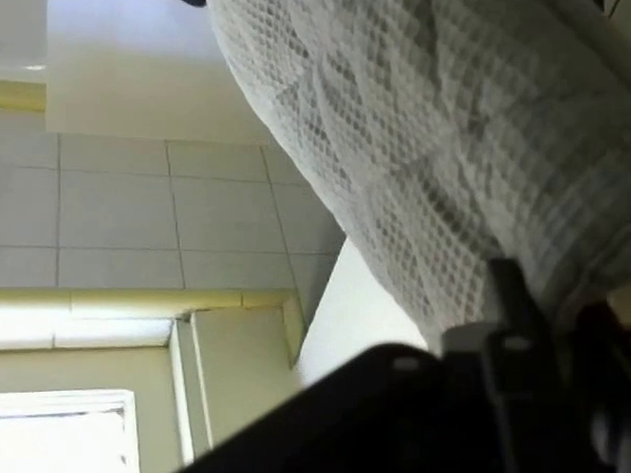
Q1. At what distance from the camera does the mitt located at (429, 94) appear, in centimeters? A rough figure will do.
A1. Depth: 17 centimeters.

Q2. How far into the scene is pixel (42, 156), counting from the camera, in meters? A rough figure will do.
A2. Roughly 0.80 meters.

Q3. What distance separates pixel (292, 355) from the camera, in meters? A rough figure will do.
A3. I'd estimate 0.71 meters.

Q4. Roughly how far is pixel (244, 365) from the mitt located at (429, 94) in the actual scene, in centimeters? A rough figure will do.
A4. About 55 centimeters.

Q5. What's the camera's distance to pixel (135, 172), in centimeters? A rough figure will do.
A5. Pixel (135, 172) sits about 82 centimeters away.

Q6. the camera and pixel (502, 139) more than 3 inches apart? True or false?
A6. True

